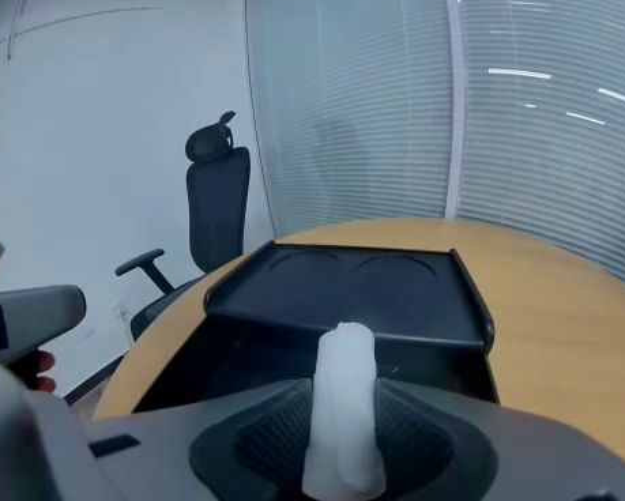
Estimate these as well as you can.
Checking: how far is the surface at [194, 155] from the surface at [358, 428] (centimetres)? About 109.2 centimetres.
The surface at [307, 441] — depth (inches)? Looks like 3.1 inches.
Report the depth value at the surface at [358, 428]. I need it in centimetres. 7.5 centimetres, roughly.
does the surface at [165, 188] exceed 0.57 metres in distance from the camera yes
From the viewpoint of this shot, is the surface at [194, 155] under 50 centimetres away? no
